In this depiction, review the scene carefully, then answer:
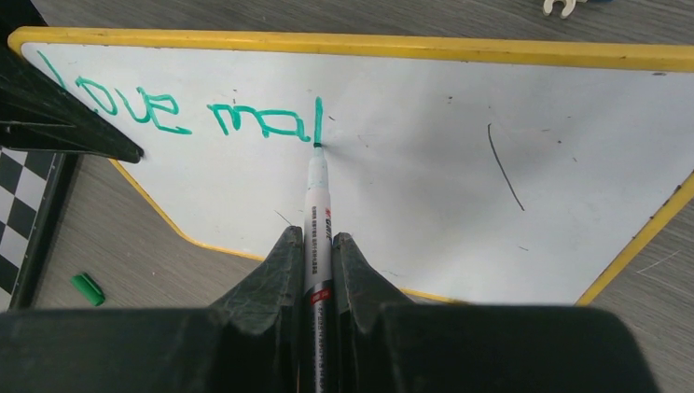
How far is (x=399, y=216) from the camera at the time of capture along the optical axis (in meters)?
0.21

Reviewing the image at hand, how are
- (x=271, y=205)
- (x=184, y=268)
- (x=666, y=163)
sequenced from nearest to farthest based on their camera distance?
(x=666, y=163), (x=271, y=205), (x=184, y=268)

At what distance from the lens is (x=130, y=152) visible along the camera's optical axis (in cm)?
23.1

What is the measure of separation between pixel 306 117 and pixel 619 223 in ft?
0.45

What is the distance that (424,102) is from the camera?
0.14m

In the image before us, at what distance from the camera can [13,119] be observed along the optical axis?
0.21 meters

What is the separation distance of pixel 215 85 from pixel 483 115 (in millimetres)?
108

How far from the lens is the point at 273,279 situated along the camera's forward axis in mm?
98

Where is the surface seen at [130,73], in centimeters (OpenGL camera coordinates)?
(-9.9, 5.6, -17.8)

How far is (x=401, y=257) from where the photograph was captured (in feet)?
0.83

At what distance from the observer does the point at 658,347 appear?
0.28 m

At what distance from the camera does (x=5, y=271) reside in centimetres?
42.3

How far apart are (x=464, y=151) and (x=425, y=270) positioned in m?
0.12

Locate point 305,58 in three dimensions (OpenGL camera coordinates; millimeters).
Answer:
(-15, 49, -143)

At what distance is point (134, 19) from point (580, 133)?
0.40 metres

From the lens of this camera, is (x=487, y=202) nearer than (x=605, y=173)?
No

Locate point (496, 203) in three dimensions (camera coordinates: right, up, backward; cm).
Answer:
(6.7, -0.3, -18.3)

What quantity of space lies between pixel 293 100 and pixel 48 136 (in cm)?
16.8

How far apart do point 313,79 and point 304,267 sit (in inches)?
2.82

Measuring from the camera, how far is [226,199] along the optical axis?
257 mm

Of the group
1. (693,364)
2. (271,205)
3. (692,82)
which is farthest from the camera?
(693,364)

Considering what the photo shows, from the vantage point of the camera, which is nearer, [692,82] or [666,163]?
[692,82]

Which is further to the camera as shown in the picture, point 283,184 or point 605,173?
point 283,184
